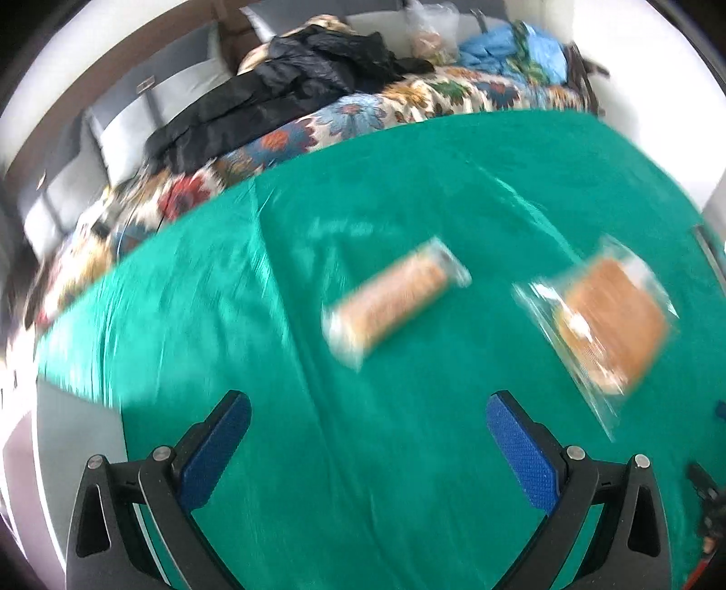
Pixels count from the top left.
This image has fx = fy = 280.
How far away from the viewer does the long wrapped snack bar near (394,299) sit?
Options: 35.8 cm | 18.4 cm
18.4 cm

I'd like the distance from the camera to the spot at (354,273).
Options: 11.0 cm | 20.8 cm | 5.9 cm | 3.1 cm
20.8 cm

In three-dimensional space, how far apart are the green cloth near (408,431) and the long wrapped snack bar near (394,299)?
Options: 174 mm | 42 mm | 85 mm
85 mm

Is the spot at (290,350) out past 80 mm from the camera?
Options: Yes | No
Yes

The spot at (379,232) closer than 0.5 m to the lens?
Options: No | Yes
Yes

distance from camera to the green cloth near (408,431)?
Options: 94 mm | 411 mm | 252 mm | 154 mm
154 mm

